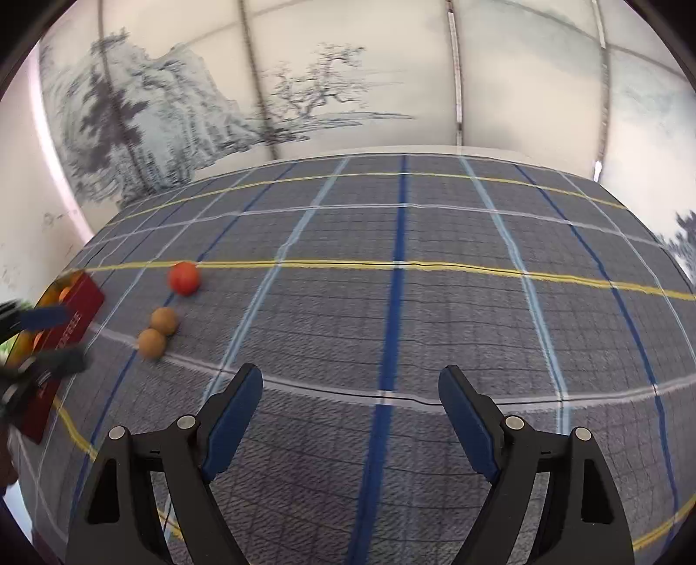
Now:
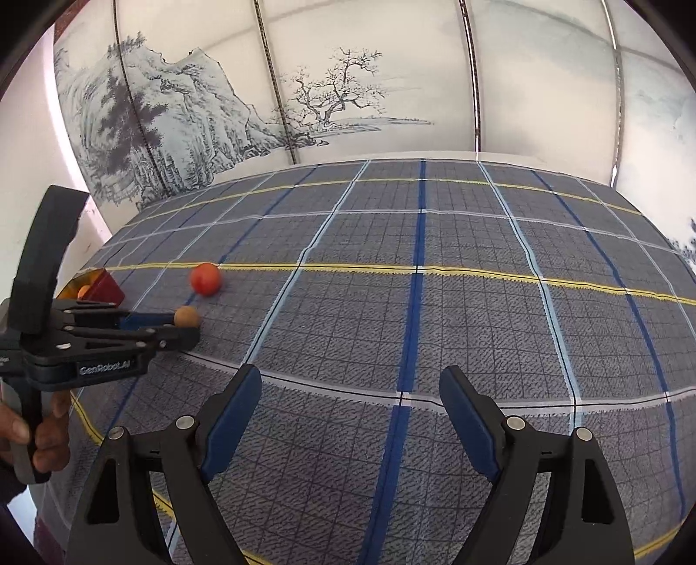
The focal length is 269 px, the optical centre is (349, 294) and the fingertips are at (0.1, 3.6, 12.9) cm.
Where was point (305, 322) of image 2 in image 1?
[284, 320]
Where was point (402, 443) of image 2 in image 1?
[384, 443]
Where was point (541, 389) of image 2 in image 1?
[526, 385]
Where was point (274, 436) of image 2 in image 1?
[255, 438]
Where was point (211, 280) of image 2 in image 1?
[190, 278]
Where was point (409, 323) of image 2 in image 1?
[389, 319]
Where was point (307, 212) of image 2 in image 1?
[286, 208]
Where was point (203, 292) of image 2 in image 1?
[182, 291]
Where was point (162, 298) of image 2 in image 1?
[142, 298]
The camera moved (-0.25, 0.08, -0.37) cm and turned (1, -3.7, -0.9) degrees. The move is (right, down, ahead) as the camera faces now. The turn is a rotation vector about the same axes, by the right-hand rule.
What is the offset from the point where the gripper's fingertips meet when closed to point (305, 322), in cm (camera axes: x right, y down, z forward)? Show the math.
In image 1: (284, 320)
Lens distortion: small
With the camera's turn undone = (284, 320) rotated by (-1, 3.7, 0.9) degrees = (302, 323)
Parallax in x = 302 - 305 = -3 px, too small to triangulate
Estimated depth ≈ 18.7 cm
Right of the camera = (x - centre x) * depth / focal length = (305 - 349) * 18.7 / 269 = -3.1 cm
Down from the camera = (y - centre y) * depth / focal length = (322 - 294) * 18.7 / 269 = 1.9 cm
Offset = (right, down, depth) - fingertips = (-3.1, 1.9, 18.7) - (0.1, 3.6, 12.9) = (-3.2, -1.7, 5.8) cm
Would closing now pinch that exact spot? no
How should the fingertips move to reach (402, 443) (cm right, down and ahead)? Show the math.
In image 1: (384, 443)
Lens distortion: too large to triangulate
Estimated depth ≈ 11.4 cm
Right of the camera ≈ 2.6 cm
Down from the camera ≈ 7.2 cm
Offset = (right, down, depth) - fingertips = (2.6, 7.2, 11.4) - (0.1, 3.6, 12.9) = (2.5, 3.6, -1.5) cm
Would closing now pinch that exact spot? no
